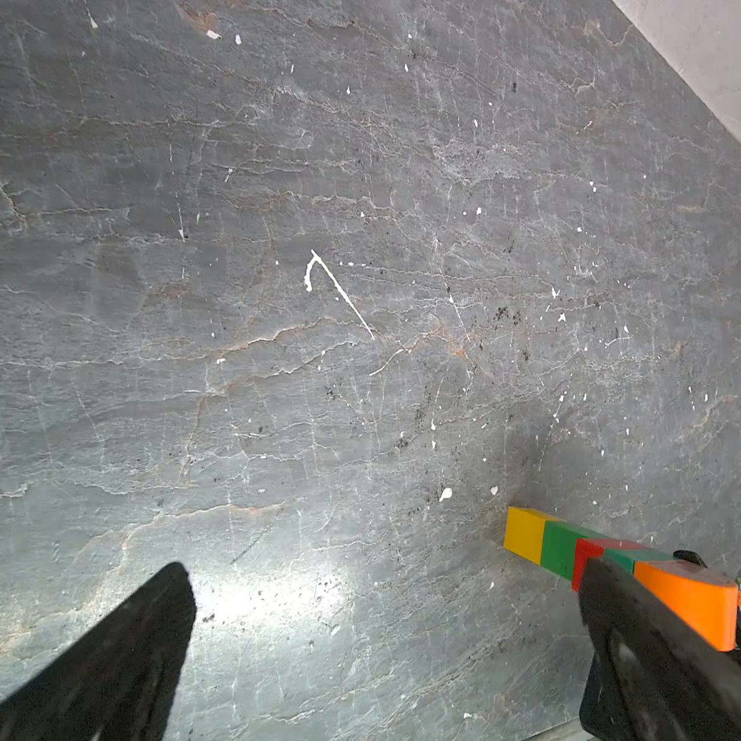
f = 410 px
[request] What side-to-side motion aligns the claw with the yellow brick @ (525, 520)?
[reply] For the yellow brick @ (525, 520): 11.0cm to the right.
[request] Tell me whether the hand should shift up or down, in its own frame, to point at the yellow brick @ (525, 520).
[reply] To aim directly at the yellow brick @ (525, 520), the end effector must shift, in its own frame, down.
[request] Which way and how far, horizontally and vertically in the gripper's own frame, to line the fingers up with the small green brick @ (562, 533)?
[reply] To center the small green brick @ (562, 533) on the tool axis, the gripper moves 12.5cm to the right and 15.7cm down.
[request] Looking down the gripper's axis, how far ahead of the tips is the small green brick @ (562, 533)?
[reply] Around 15.3cm forward.
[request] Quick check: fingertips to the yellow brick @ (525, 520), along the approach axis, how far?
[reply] 18.1cm ahead.
